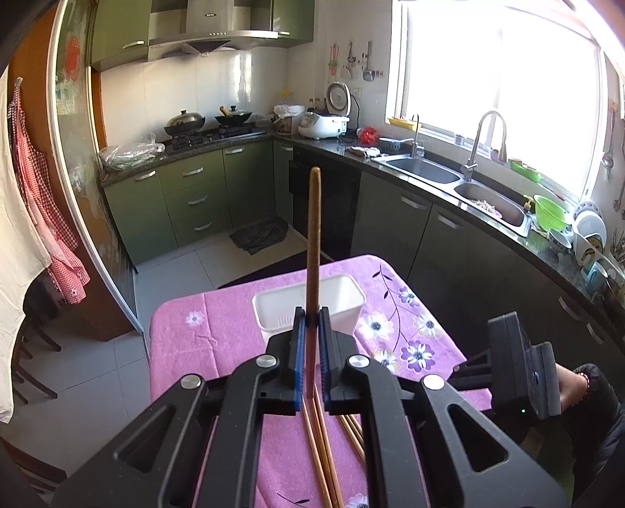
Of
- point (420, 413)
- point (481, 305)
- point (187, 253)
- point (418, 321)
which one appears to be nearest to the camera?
point (420, 413)

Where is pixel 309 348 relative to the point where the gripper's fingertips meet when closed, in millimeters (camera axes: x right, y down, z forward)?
(0, 15, -7)

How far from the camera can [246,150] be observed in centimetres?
157.3

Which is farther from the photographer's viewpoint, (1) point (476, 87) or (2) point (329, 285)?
(1) point (476, 87)

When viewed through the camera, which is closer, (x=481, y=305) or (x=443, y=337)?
(x=443, y=337)

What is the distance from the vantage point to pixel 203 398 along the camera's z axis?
6.2 cm

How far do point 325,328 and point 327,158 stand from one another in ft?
4.247

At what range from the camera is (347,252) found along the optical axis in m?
1.449

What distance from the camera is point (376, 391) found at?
0.063m

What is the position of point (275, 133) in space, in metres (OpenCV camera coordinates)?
(-0.267, -0.936, 1.651)

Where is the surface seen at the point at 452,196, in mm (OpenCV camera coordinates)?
(565, -236, 819)

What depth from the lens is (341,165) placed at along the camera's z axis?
1.196 m

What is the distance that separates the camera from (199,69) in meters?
1.381

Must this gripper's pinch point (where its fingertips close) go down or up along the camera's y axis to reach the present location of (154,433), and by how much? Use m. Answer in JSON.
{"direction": "down", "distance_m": 0.016}

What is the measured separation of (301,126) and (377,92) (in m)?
0.610

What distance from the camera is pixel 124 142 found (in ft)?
4.356

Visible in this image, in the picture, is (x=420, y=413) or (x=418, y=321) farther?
(x=418, y=321)

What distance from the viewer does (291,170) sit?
154.4 centimetres

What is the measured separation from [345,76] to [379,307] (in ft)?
5.906

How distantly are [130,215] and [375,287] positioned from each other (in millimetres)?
1589

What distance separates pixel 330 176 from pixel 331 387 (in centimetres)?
131.8

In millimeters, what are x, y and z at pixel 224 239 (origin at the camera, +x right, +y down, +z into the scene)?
(-716, -139, 1908)

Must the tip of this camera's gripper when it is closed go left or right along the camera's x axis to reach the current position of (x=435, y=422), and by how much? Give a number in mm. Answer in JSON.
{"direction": "right", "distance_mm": 35}

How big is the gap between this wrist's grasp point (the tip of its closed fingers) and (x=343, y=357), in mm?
47

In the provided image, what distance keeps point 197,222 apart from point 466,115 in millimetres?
2006

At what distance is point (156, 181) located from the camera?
4.221 ft

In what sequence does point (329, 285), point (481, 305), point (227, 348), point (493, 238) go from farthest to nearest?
point (481, 305) > point (493, 238) > point (227, 348) > point (329, 285)
